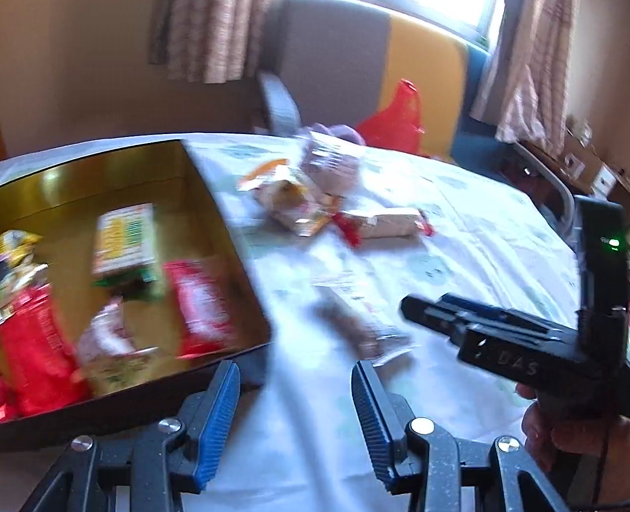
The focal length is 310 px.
Q1. the camera and pixel <179, 450> less than 46 mm apart?
A1. nope

Q2. Which is the closer of the two, pixel <166, 197> or pixel <264, 87>? Tell me briefly.
A2. Pretty sure it's pixel <166, 197>.

Q3. Say whether pixel <252, 119> sits closer to the lens than pixel <233, 265> does.
A3. nope

Q4. How far from pixel <252, 119> is pixel <166, 197>? Tell me briefly.
A4. That's roughly 1006 mm.

Q5. Distance of pixel <328, 104> from the lens? Tell me briefly.
A5. About 997 mm from the camera.

